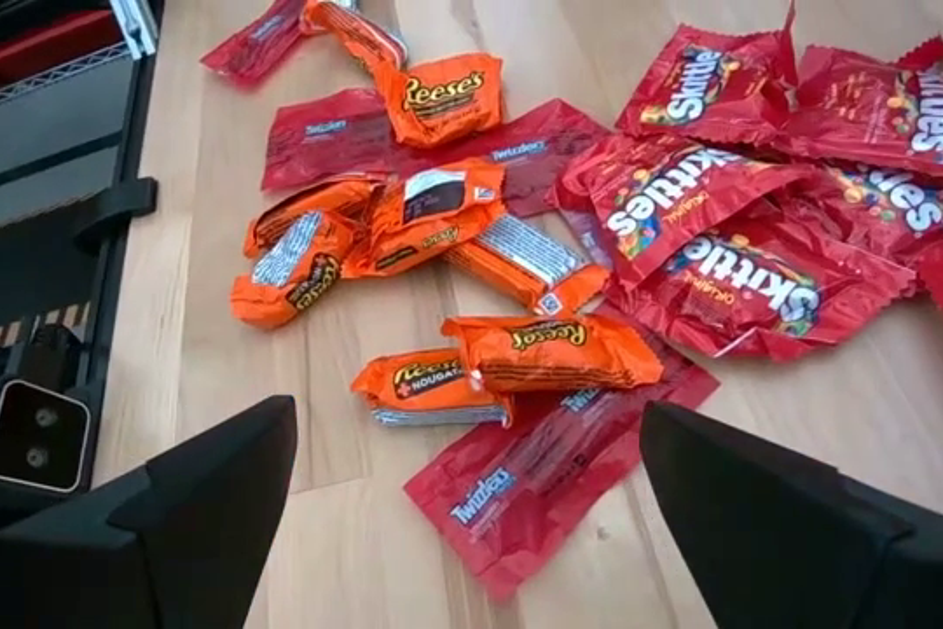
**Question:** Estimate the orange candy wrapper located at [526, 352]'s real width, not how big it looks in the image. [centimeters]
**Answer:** 2.6 cm

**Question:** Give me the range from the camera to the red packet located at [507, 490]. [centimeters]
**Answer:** 19.9 cm

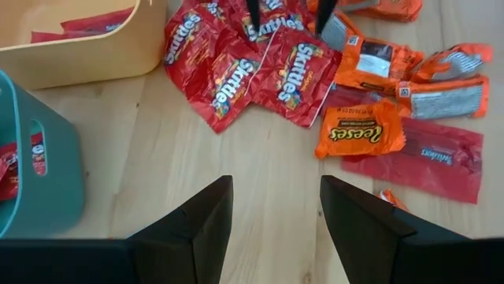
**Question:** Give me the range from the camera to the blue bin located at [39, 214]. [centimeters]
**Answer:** 18.3 cm

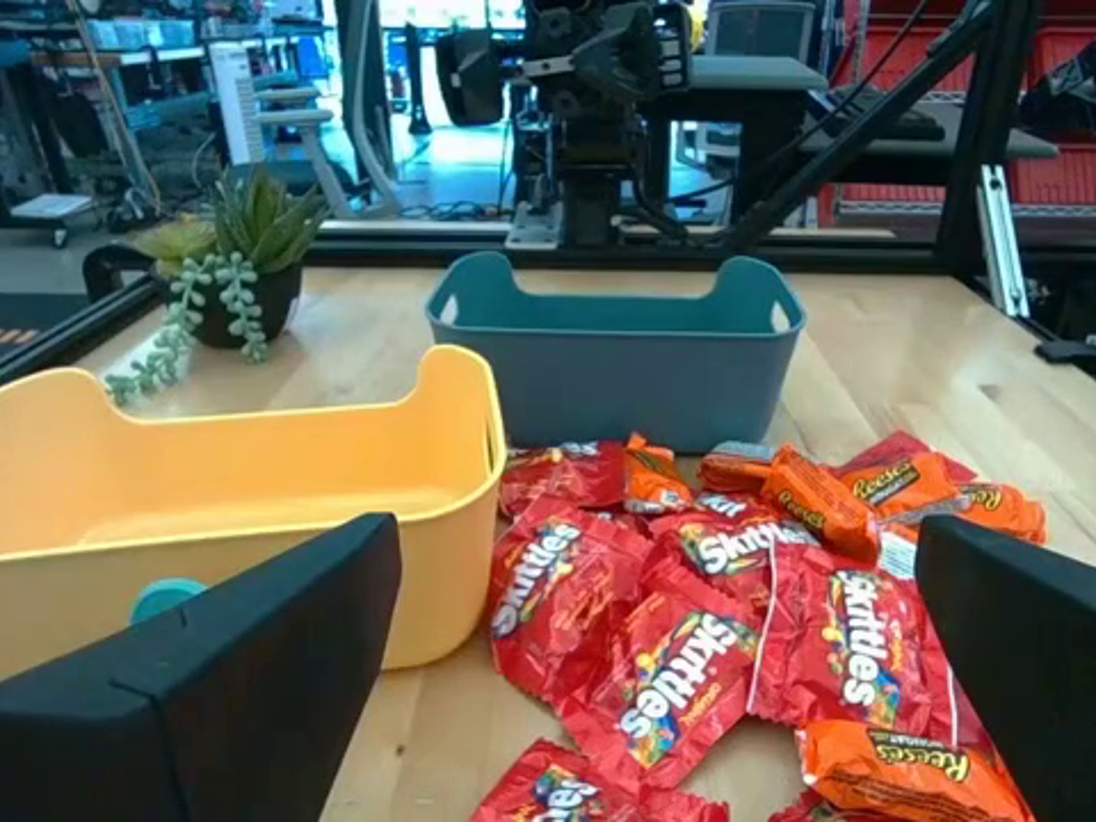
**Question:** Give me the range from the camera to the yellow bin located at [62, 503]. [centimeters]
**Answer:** 32.2 cm

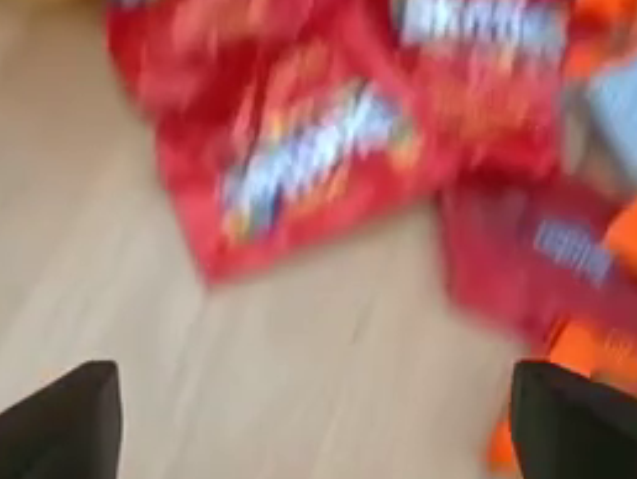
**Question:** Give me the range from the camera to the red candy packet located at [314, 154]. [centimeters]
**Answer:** 24.3 cm

